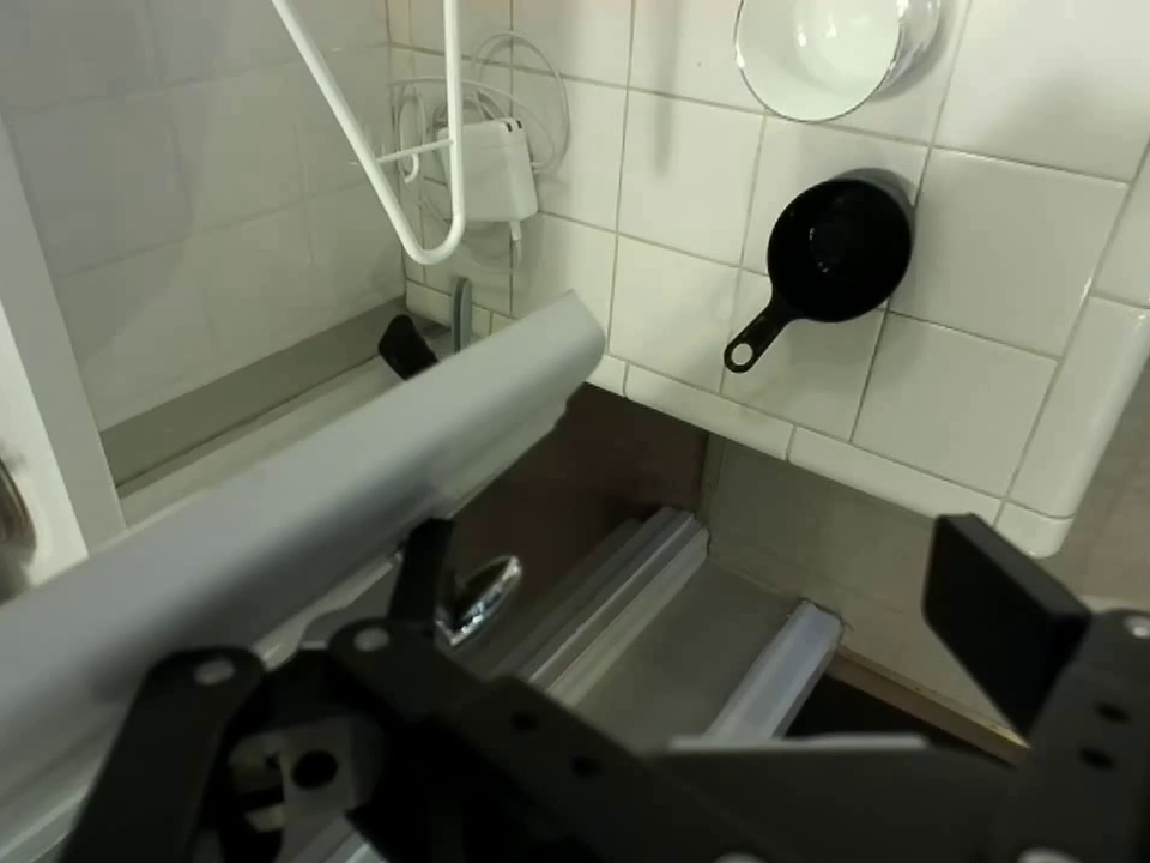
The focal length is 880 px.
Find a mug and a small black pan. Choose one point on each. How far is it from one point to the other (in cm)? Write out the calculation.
Mug: pixel (827, 48), depth ≈ 48.3 cm
Small black pan: pixel (834, 251), depth ≈ 60.0 cm
Gap in the image plane ≈ 9.7 cm
Depth gap = 60.0 - 48.3 = 11.7 cm
Total distance = sqrt(gap in the image plane^2 + depth gap^2) = sqrt(9.7^2 + 11.7^2) = 15.2 cm
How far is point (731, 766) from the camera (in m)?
0.094
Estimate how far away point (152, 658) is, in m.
0.115
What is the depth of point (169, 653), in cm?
11.6
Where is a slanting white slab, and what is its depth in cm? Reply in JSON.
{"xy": [337, 493], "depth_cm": 13.5}
